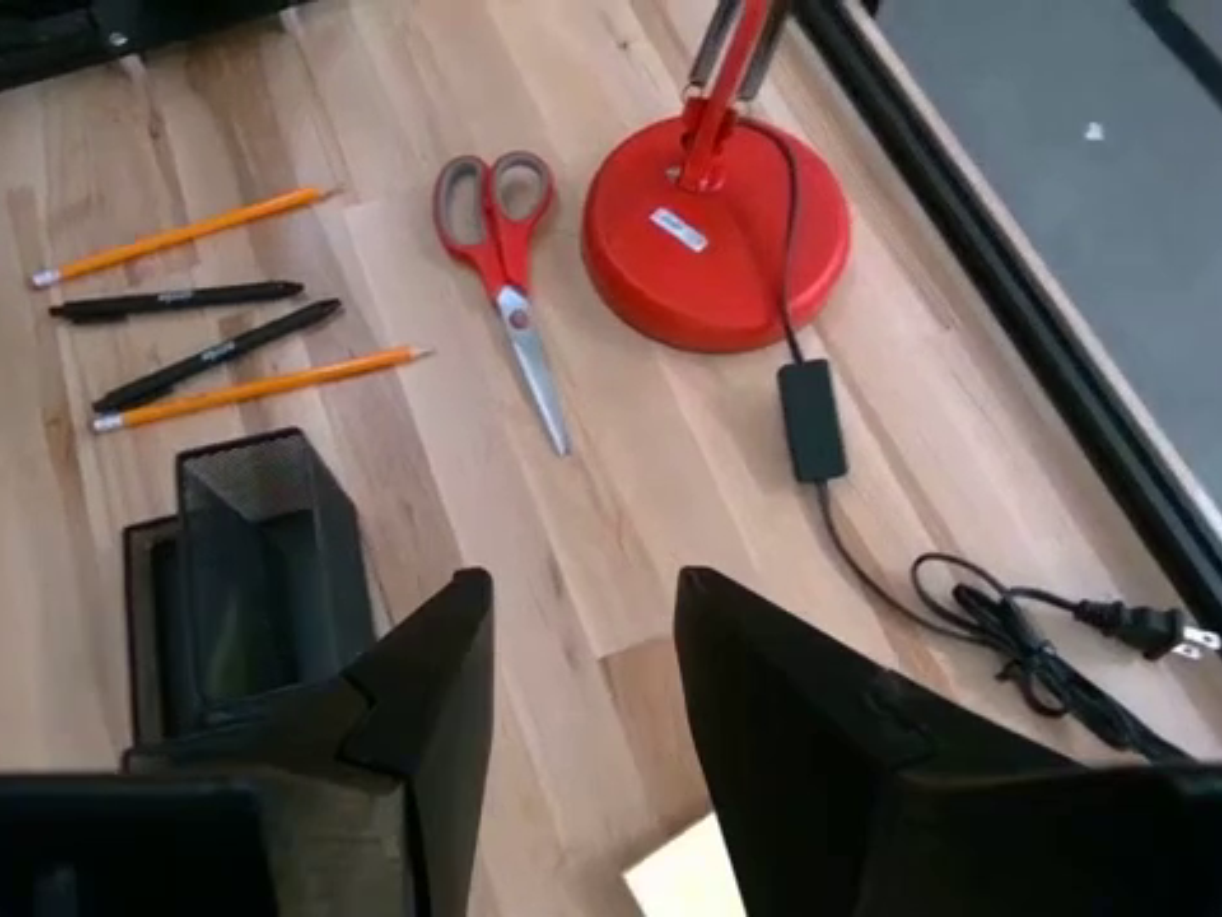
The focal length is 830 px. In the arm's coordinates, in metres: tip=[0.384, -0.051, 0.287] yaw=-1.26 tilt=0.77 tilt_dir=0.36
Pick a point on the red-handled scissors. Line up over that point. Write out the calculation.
Red-handled scissors: pixel (492, 199)
Going straight down, the gripper lands at: (576, 758)
Error right in the image ≈ -0.040 m
Error up in the image ≈ 0.301 m
Image right, in the arm's axes = (cos(yaw), sin(yaw)) = (cos(-1.26), sin(-1.26)) = (0.306, -0.952)
Image up, in the arm's axes = (-sin(yaw), cos(yaw)) = (0.952, 0.306)
Move = error right × image right + error up × image up = -0.040 × (0.306, -0.952) + 0.301 × (0.952, 0.306) = (0.274, 0.130) m
Target = tip + move = (0.384, -0.051) + (0.274, 0.130) = (0.658, 0.079) m
Distance to move = √(0.274² + 0.130²) = 0.303 m
Lined up already (within 0.02 m)? 0.303 ≥ 0.02, so no
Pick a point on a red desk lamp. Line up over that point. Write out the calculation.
Red desk lamp: pixel (691, 215)
Going straight down, the gripper lands at: (576, 758)
Error right in the image ≈ 0.070 m
Error up in the image ≈ 0.278 m
Image right, in the arm's axes = (cos(yaw), sin(yaw)) = (cos(-1.26), sin(-1.26)) = (0.306, -0.952)
Image up, in the arm's axes = (-sin(yaw), cos(yaw)) = (0.952, 0.306)
Move = error right × image right + error up × image up = 0.070 × (0.306, -0.952) + 0.278 × (0.952, 0.306) = (0.286, 0.018) m
Target = tip + move = (0.384, -0.051) + (0.286, 0.018) = (0.670, -0.033) m
Distance to move = √(0.286² + 0.018²) = 0.287 m
Lined up already (within 0.02 m)? 0.287 ≥ 0.02, so no
